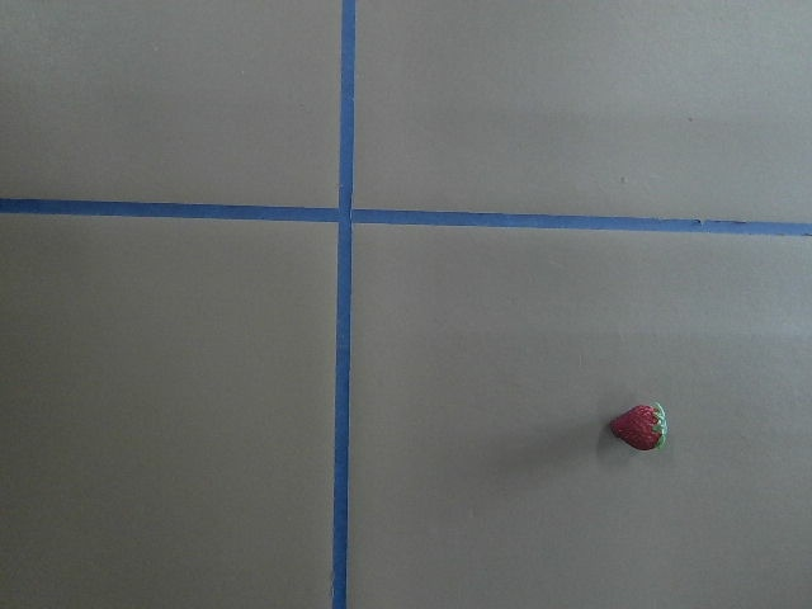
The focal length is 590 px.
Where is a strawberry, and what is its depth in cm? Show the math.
Position in the image: (641, 428)
Edges: (612, 432), (666, 424)
Span in pixels = sqrt((666 - 612)^2 + (432 - 424)^2) = 55 px
Real span: about 3.6 cm
Depth = focal length * real span / span in pixels = 590 * 3.6 / 55 = 38.6 cm
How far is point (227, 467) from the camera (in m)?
0.408
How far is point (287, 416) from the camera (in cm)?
41.3
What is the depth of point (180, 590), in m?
0.402
